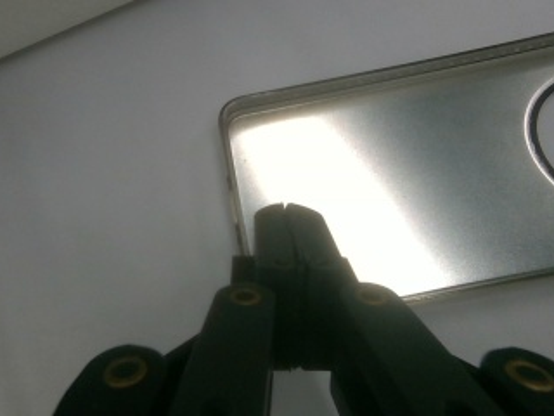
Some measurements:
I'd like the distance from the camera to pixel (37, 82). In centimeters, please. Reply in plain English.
Pixel (37, 82) sits 14.3 centimeters from the camera.
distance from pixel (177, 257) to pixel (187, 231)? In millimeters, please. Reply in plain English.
Going straight from pixel (177, 257) to pixel (187, 231) covers 9 millimeters.
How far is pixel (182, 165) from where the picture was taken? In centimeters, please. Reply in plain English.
The z-distance from the camera to pixel (182, 165) is 13.2 centimeters.
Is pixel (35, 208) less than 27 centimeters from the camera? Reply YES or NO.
YES
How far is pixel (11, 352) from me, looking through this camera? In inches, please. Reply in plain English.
The depth of pixel (11, 352) is 4.4 inches.
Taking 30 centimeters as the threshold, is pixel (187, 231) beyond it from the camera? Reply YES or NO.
NO
